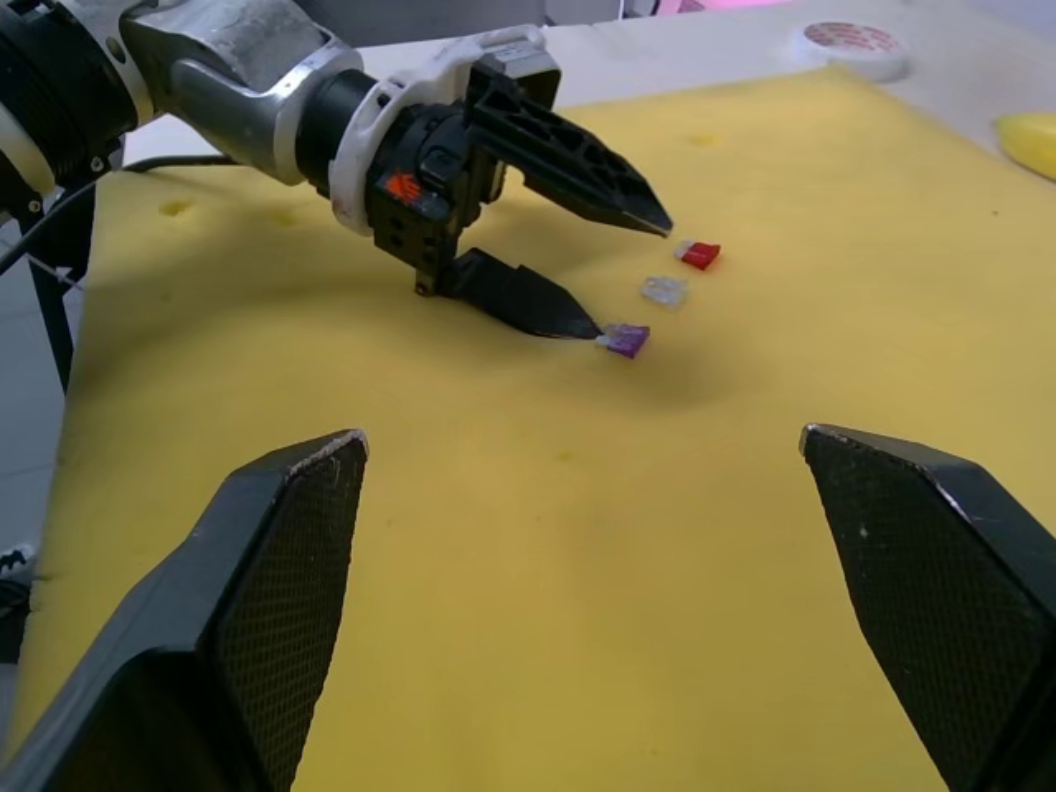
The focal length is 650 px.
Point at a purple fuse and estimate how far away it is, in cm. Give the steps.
Location: (624, 339)
Endpoints: (606, 330), (642, 344)
Size in the image = √((642 - 606)² + (344 - 330)²) = 39 px
Actual size ≈ 1.7 cm
Depth = focal length × actual size / size in the image = 650 × 1.7 / 39 = 28.3 cm
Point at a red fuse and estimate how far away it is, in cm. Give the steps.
Location: (698, 254)
Endpoints: (675, 253), (716, 258)
Size in the image = √((716 - 675)² + (258 - 253)²) = 41 px
Actual size ≈ 2.0 cm
Depth = focal length × actual size / size in the image = 650 × 2.0 / 41 = 31.7 cm
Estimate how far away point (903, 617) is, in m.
0.08
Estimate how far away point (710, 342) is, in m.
0.27
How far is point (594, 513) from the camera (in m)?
0.21
